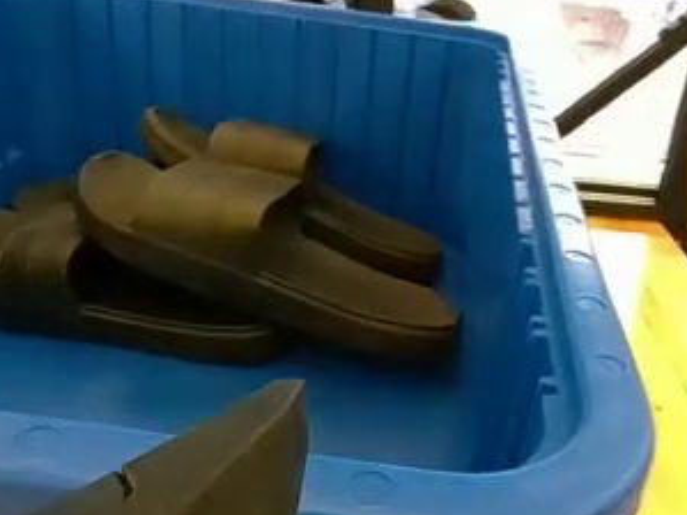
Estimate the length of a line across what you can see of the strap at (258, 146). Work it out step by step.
Actual size ≈ 8.0 cm
Opposite edges: (212, 135), (315, 160)
Size in the image = √((315 − 212)² + (160 − 135)²) = 106 px
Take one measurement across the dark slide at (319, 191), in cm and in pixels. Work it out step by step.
Actual size ≈ 24.2 cm
Opposite edges: (150, 108), (439, 251)
Size in the image = √((439 − 150)² + (251 − 108)²) = 322 px
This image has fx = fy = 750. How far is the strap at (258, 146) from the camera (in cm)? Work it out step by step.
Distance from the camera = focal length × actual size / size in the image = 750 × 8.0 / 106 = 56.6 cm
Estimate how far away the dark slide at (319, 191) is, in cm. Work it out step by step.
Distance from the camera = focal length × actual size / size in the image = 750 × 24.2 / 322 = 56.4 cm
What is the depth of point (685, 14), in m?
0.767
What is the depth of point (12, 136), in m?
0.558
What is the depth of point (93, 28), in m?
0.549
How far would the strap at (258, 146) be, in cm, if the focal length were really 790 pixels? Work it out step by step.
Distance from the camera = focal length × actual size / size in the image = 790 × 8.0 / 106 = 59.6 cm
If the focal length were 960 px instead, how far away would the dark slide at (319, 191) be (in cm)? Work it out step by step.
Distance from the camera = focal length × actual size / size in the image = 960 × 24.2 / 322 = 72.1 cm
